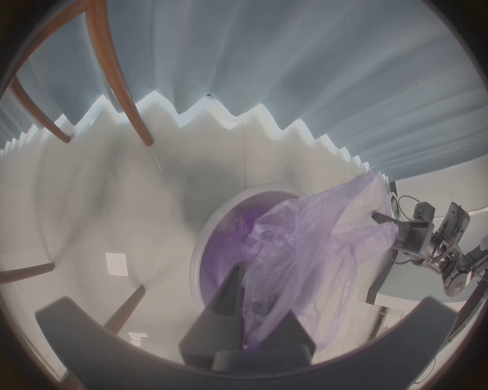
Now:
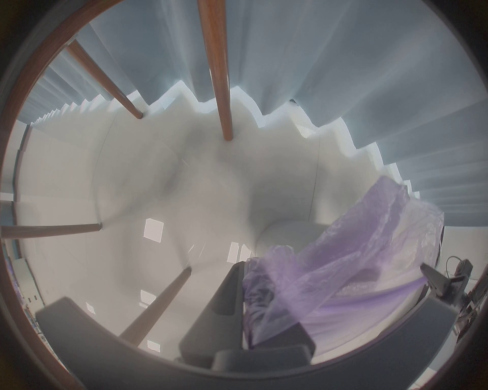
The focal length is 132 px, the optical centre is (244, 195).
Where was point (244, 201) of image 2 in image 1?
[175, 203]
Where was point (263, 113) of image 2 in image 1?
[179, 112]
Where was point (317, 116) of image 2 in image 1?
[234, 106]
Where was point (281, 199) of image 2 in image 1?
[213, 192]
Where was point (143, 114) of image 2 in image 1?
[70, 137]
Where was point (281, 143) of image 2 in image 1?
[204, 138]
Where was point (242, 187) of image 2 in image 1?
[171, 189]
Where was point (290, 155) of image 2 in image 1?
[215, 148]
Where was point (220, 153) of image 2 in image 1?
[144, 160]
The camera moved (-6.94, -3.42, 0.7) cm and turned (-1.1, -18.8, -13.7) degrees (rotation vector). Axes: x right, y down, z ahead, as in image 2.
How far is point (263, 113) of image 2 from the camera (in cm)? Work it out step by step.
Match in image 1: (179, 112)
Lens distortion: too large to triangulate
Depth ~ 35.7 cm
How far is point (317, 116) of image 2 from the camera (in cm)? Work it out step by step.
Match in image 1: (234, 106)
Lens distortion: too large to triangulate
Depth ~ 33.4 cm
